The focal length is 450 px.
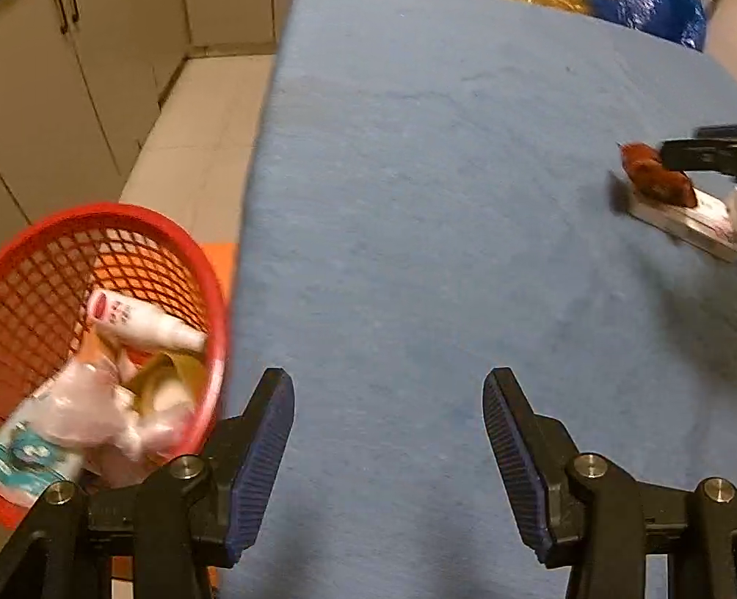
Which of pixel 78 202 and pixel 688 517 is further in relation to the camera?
pixel 78 202

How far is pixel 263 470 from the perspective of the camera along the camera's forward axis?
9.3 cm

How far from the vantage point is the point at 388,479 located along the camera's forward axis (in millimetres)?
193

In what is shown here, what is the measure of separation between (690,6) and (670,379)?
93.6 centimetres

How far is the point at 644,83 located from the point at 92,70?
1174 millimetres

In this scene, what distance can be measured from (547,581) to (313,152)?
11.47 inches

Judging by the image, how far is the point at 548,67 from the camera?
1.297 ft

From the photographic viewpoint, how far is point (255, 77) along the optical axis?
1503mm

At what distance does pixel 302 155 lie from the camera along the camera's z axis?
293mm

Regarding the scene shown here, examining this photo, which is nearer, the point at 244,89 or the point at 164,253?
the point at 164,253

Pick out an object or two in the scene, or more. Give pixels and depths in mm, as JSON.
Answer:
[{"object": "red basket", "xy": [26, 273], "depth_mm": 249}]

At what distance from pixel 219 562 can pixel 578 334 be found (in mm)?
228

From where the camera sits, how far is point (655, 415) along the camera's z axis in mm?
215

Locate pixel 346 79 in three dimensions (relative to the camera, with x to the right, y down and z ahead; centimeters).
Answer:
(-2.0, -18.3, 34.5)

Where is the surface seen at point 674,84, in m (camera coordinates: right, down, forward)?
(0.389, -0.266, 0.428)

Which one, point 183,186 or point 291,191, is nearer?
point 291,191

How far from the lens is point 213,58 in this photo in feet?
5.14

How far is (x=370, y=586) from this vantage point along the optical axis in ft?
0.55
